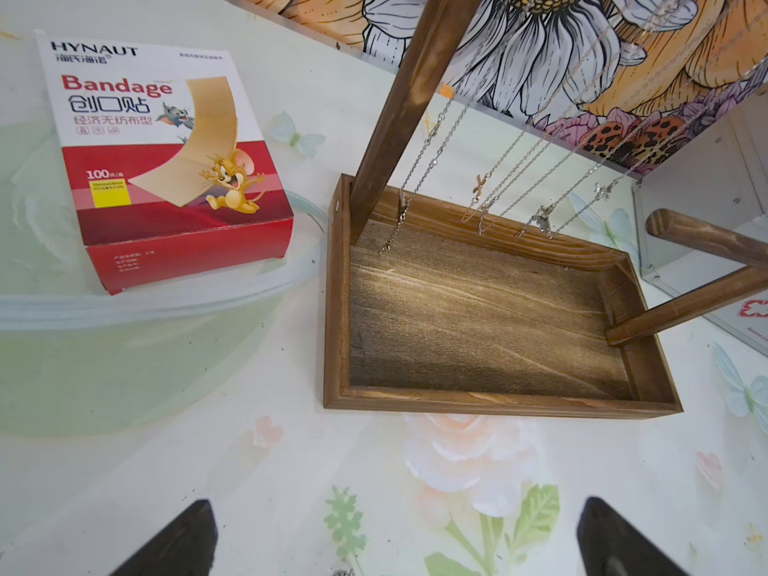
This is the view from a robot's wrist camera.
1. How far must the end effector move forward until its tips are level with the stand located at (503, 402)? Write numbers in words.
Thirteen centimetres
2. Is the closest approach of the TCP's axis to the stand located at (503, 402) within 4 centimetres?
No
